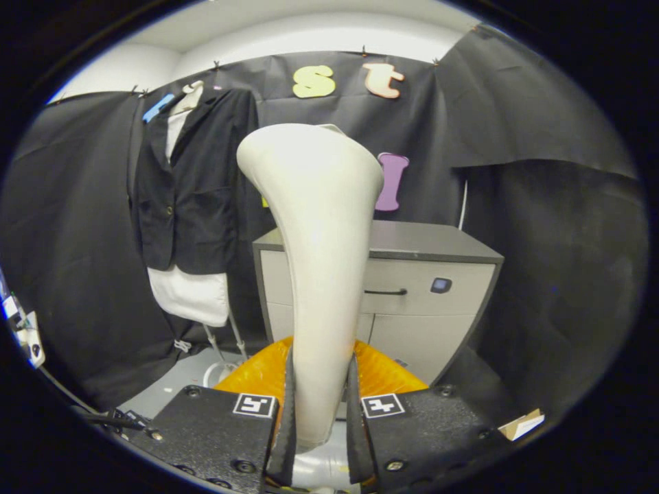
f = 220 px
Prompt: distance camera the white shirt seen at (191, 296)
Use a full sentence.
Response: The camera sees the white shirt seen at (191, 296) at a depth of 52.8 centimetres.

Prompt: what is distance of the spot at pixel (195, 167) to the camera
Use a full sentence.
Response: In this image, the depth of the spot at pixel (195, 167) is roughly 47.6 centimetres.

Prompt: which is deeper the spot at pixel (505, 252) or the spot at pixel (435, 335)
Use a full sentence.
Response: Seen from the camera, of the spot at pixel (505, 252) and the spot at pixel (435, 335) the further one is the spot at pixel (505, 252).

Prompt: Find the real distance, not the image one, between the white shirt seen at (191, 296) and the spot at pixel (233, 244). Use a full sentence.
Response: The distance separating the white shirt seen at (191, 296) and the spot at pixel (233, 244) is roughly 22.1 centimetres.

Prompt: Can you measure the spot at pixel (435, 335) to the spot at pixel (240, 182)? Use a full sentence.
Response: distance from the spot at pixel (435, 335) to the spot at pixel (240, 182) is roughly 67.9 centimetres

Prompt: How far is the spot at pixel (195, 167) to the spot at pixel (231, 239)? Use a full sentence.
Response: The distance from the spot at pixel (195, 167) to the spot at pixel (231, 239) is 25.5 centimetres.

